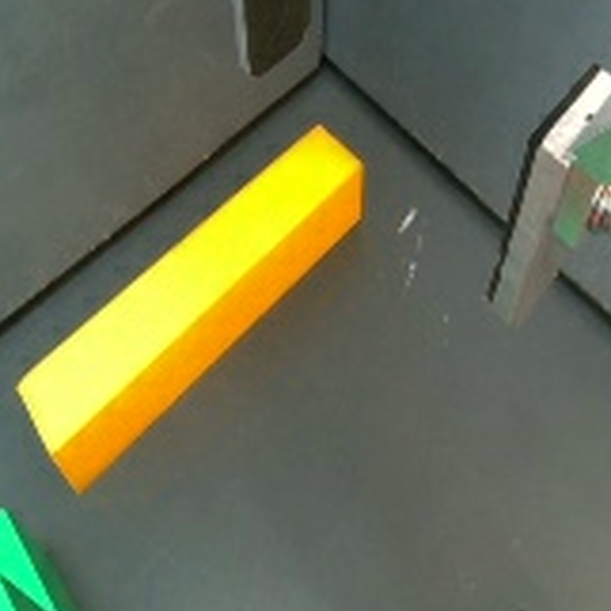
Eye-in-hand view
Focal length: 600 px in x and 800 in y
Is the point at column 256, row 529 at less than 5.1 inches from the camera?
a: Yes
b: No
b
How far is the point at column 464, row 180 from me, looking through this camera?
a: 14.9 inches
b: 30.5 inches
a
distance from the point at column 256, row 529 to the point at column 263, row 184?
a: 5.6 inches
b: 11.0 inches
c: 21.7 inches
a
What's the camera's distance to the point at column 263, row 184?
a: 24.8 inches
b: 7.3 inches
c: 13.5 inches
c
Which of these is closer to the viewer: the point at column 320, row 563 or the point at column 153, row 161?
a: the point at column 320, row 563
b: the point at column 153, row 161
a
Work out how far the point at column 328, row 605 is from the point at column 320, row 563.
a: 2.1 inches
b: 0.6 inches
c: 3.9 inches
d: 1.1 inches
b
